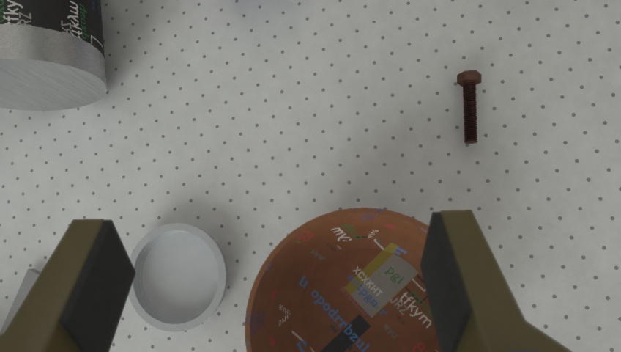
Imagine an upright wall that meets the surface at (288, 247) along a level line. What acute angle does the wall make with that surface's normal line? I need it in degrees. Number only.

81

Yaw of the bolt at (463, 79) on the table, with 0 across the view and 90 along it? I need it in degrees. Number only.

89

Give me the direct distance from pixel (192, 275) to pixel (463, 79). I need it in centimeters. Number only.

15.8

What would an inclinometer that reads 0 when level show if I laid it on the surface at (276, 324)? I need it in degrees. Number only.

60

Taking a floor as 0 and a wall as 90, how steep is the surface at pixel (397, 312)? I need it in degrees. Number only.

0

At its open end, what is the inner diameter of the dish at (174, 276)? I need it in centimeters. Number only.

4.4

